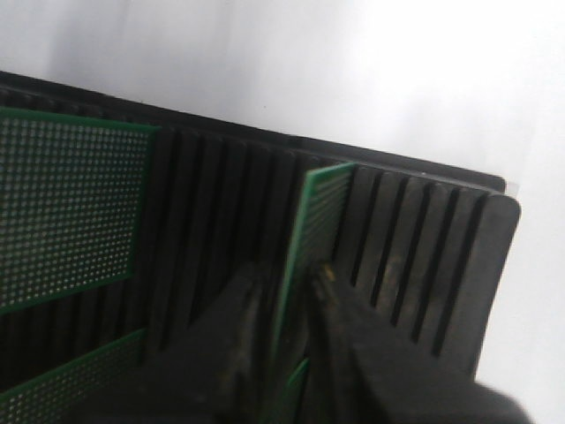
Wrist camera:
[request] Say the depth of the spot at 75,234.
[reply] ~148 millimetres.
[request] What's the straight distance from the spot at 103,232 over to the spot at 135,317?
[reply] ~40 millimetres.
[request] For this image, determine the depth of the spot at 135,317.
[reply] ~176 millimetres.
[request] From the camera, how far is the spot at 103,232?
[reply] ~159 millimetres.
[request] Where along the depth axis is the spot at 109,321, counting from the camera?
[reply] ~176 millimetres.
